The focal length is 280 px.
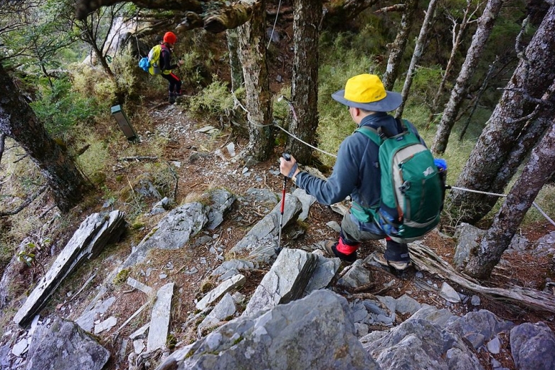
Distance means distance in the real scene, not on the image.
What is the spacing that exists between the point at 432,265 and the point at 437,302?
66cm

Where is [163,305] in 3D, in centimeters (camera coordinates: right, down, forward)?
(-150, 158, 362)

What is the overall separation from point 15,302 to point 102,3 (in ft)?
20.0

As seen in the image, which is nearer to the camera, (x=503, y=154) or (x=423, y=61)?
(x=503, y=154)

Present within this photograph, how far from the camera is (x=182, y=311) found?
11.7ft

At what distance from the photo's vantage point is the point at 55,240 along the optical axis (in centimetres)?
604

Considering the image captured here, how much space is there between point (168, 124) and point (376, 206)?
8.53 metres

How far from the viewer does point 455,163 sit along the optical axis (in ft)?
27.4

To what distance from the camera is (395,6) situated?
28.2ft

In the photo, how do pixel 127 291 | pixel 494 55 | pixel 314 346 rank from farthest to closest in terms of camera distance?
pixel 494 55 → pixel 127 291 → pixel 314 346

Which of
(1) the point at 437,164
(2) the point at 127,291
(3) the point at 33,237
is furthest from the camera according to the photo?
(3) the point at 33,237

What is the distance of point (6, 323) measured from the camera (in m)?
4.69

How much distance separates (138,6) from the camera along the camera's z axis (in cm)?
226

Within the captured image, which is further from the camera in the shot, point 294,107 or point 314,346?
point 294,107

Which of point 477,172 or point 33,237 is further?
point 33,237

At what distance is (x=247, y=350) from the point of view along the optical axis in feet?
5.86

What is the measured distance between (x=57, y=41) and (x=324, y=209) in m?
9.43

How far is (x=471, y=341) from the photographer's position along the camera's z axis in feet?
9.40

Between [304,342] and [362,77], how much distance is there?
89.9 inches

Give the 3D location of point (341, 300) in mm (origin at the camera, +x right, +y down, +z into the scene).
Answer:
(482, 876, 2102)

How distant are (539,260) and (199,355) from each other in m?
5.69

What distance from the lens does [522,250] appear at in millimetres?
4962

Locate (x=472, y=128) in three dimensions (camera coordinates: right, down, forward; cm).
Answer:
(1097, -317, 1568)
